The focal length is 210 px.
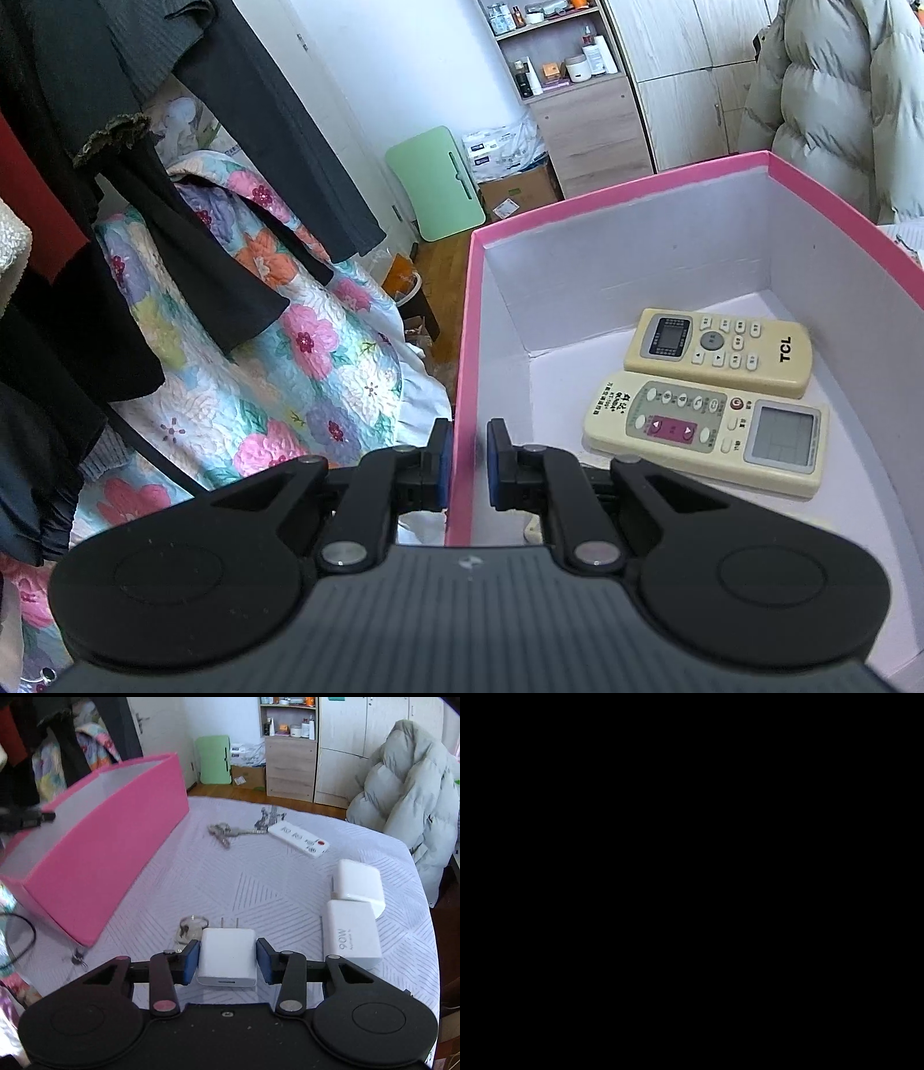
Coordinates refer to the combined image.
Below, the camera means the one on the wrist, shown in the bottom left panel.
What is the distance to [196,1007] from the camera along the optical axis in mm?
57

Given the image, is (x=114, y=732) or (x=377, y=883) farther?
(x=114, y=732)

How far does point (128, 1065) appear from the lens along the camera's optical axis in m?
0.033

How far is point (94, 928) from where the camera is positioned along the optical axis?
7.71 inches

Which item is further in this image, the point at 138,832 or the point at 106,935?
the point at 138,832

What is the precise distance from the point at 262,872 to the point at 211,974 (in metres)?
0.152

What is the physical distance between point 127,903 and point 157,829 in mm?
114

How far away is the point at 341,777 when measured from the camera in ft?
4.751

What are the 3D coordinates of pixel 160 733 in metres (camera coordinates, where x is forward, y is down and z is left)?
(1.473, -1.484, 0.613)

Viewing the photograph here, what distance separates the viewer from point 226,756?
6.442ft

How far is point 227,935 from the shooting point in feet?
0.435

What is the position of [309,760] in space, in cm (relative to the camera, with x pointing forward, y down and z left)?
(147.0, -115.8, -69.2)

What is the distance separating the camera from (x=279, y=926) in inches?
7.70

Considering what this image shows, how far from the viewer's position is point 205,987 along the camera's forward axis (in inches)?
6.44

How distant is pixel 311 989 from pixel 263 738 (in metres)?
1.985

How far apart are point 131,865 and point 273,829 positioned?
0.648 feet

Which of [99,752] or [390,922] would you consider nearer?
[390,922]

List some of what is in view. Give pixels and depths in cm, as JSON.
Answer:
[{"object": "charger", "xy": [227, 960], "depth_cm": 12.3}, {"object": "counter", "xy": [259, 892], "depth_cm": 22.4}]
